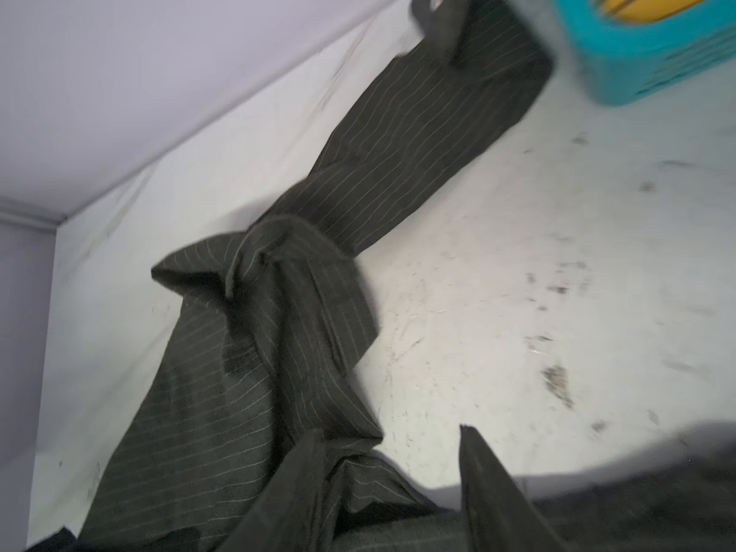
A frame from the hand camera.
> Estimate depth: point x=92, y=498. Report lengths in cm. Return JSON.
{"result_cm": 43.8}
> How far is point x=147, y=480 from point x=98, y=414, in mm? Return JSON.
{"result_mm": 166}
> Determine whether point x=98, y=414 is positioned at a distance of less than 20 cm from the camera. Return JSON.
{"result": false}
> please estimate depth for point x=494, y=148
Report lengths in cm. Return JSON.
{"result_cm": 25.7}
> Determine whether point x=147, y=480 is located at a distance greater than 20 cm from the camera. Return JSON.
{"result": true}
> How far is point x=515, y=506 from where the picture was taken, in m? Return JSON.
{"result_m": 0.063}
